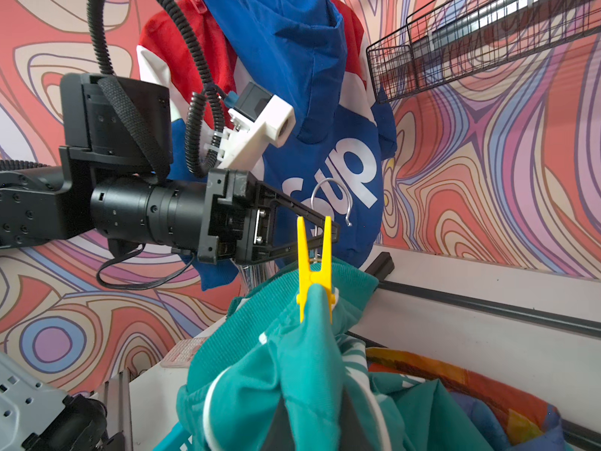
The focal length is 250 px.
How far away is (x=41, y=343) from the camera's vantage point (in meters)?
0.563

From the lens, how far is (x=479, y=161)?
530 millimetres

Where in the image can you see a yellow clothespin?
[313,280]

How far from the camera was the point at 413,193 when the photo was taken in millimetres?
679

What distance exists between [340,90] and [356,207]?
18.5 cm

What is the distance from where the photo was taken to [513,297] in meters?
0.449

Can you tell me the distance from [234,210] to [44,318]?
631 mm

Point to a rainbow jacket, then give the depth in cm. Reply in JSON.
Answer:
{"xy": [451, 374], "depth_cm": 22.9}

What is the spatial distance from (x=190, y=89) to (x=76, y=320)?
0.581 metres

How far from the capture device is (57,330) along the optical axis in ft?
1.891

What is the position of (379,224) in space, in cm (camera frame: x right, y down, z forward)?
(15.1, -0.2, 47.5)

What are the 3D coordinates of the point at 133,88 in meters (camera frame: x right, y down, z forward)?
(-0.122, -0.094, 0.192)

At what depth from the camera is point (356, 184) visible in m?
0.459

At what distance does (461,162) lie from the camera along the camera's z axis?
0.558m

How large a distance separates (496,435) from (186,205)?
292 millimetres

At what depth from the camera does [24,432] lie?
311mm

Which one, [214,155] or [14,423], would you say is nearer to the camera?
[214,155]

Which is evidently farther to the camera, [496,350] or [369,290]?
[496,350]
